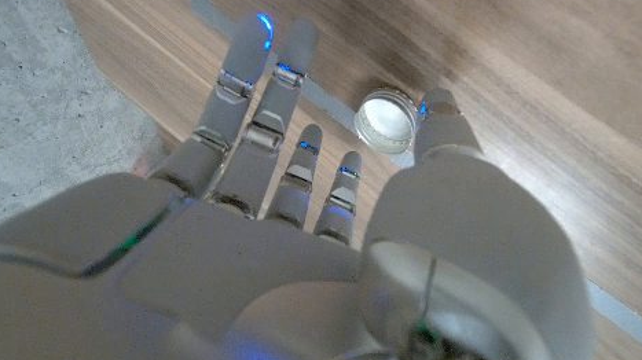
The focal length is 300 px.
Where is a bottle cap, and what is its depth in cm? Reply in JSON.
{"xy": [384, 122], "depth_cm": 18.6}
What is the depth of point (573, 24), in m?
0.11
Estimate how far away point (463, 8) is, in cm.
12.9
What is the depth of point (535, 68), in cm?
12.9
